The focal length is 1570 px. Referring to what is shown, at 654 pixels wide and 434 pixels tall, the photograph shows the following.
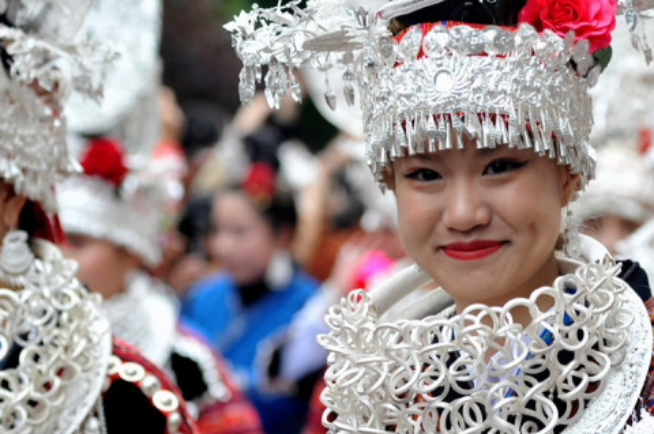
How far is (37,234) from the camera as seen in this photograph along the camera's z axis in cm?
409

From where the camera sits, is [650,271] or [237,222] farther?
[237,222]

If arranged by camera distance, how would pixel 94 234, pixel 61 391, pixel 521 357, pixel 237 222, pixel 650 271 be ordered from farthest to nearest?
pixel 237 222 > pixel 94 234 > pixel 650 271 > pixel 61 391 > pixel 521 357

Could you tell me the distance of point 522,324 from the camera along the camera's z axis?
3.05 metres

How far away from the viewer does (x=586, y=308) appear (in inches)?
113

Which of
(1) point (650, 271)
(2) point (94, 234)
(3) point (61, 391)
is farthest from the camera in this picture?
(2) point (94, 234)

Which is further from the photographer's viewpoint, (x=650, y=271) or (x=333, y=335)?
(x=650, y=271)

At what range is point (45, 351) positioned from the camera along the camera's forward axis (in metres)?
3.71

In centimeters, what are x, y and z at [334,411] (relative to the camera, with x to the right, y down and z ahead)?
(2, 38, 306)

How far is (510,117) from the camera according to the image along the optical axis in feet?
9.35

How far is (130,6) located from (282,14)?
3.81 meters

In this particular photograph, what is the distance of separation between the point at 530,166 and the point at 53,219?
1609 mm

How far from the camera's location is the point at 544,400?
9.33 feet

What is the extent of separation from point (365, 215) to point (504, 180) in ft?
22.3

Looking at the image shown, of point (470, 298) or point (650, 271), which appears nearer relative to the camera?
point (470, 298)

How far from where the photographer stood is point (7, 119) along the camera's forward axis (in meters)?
3.87

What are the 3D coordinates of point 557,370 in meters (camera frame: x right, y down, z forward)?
(0.42, 0.28, 2.85)

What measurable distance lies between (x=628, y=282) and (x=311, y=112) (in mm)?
20599

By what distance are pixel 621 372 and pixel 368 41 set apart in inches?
30.9

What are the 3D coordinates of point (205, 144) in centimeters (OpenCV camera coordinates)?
(-93, -55, 1203)

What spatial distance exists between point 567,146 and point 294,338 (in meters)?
4.91

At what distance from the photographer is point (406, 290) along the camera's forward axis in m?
3.26

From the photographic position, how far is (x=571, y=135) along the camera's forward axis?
9.68 feet
